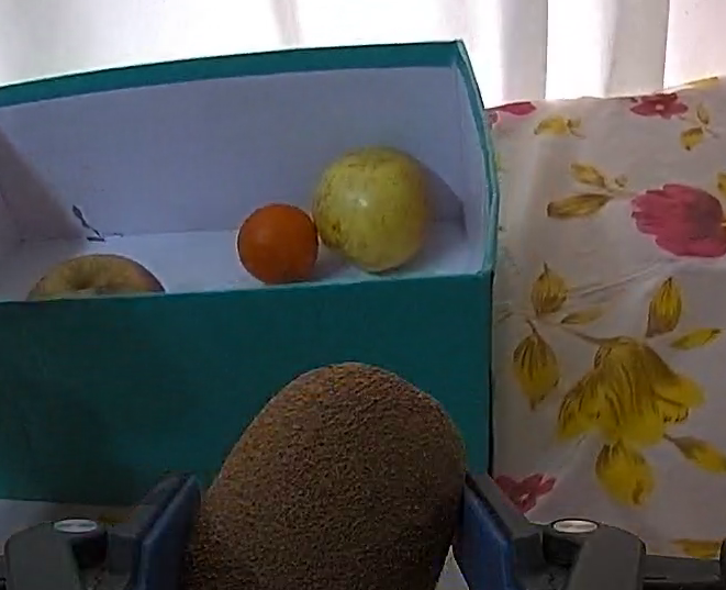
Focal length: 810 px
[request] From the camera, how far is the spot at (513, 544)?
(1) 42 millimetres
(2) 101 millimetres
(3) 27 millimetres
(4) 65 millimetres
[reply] 2
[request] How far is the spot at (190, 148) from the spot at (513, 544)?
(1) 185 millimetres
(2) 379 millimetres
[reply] 2
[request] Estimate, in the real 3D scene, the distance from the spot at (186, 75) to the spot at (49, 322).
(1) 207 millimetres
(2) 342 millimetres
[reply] 1
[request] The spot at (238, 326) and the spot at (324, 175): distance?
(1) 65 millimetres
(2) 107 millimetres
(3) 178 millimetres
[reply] 3
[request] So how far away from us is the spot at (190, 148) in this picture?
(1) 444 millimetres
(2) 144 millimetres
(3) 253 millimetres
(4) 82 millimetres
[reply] 1
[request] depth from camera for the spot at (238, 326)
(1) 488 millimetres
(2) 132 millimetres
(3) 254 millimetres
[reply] 3
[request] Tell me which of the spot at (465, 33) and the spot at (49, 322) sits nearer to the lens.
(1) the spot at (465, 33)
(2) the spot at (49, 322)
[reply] 2
